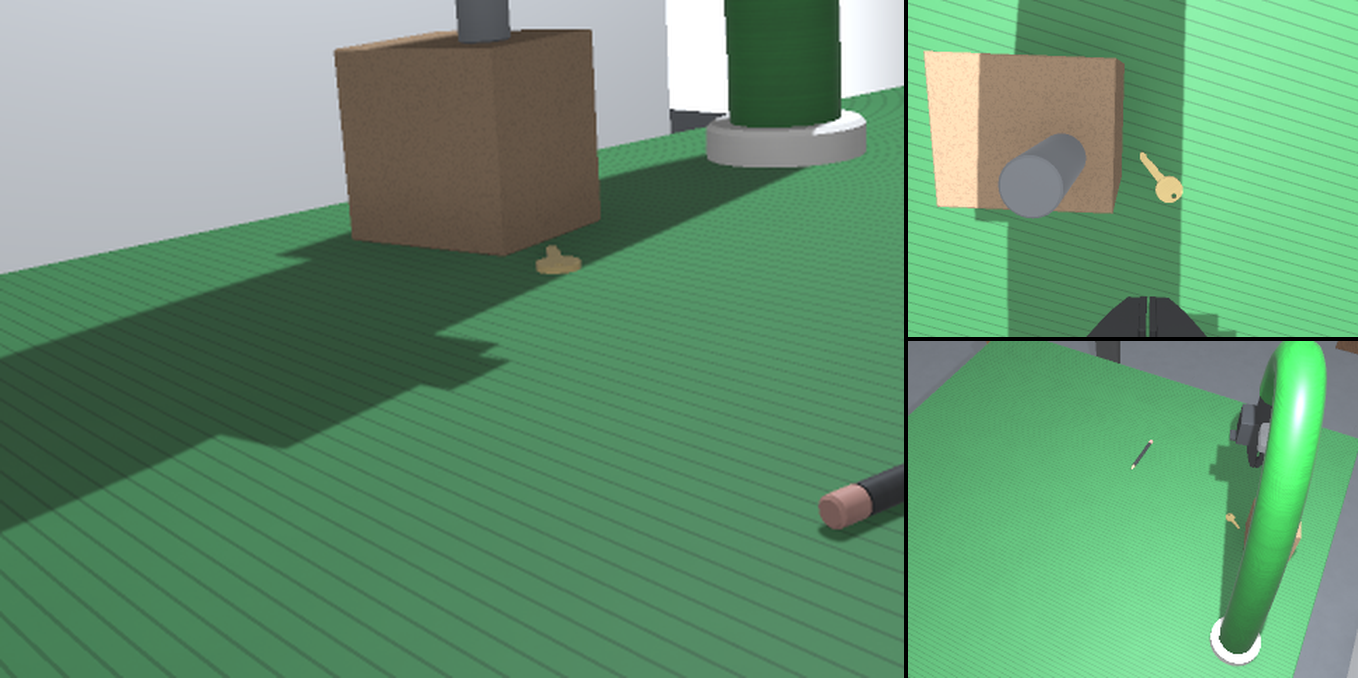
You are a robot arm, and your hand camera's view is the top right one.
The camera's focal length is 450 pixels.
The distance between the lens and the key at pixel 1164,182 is 32.1 cm.
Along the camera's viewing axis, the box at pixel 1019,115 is 22.5 cm out.
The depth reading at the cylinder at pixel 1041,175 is 16.3 cm.
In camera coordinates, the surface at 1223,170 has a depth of 32.1 cm.
